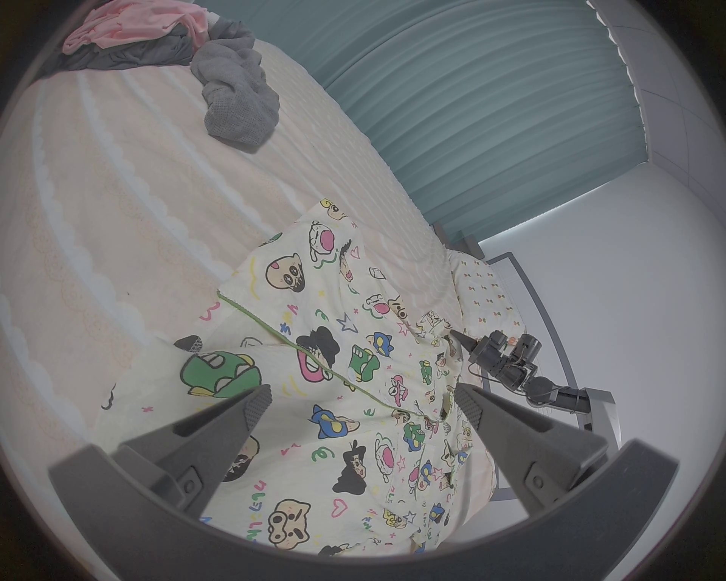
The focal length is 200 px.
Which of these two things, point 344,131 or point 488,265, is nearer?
point 344,131

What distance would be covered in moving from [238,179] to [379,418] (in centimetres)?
33.0

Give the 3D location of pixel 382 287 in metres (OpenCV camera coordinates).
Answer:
(0.036, -0.006, 0.338)

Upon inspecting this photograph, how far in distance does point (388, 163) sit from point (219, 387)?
5.056 feet

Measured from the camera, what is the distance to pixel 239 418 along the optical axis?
64mm

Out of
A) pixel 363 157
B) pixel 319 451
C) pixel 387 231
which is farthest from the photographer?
pixel 363 157

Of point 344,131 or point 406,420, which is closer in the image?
point 406,420

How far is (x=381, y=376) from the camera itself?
244 mm

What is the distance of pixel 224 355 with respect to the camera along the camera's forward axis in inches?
3.96

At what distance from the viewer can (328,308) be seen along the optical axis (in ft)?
0.740

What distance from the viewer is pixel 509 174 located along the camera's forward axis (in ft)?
3.691

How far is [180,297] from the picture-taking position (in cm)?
11.1

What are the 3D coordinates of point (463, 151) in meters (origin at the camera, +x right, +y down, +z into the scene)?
(0.708, -0.975, 1.098)

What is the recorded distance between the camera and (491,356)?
1.313 ft

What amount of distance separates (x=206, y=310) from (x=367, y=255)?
10.81 inches

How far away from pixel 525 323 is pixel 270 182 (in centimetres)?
134.5

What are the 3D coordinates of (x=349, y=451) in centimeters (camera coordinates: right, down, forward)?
(-1.3, 16.0, 16.1)

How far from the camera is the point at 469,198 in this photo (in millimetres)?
1350

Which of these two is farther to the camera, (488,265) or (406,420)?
(488,265)

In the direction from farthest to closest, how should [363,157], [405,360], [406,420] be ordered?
[363,157]
[405,360]
[406,420]

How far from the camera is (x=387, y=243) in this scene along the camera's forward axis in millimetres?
459

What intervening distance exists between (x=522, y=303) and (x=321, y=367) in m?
1.349

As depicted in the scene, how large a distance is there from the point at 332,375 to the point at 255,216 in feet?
0.610
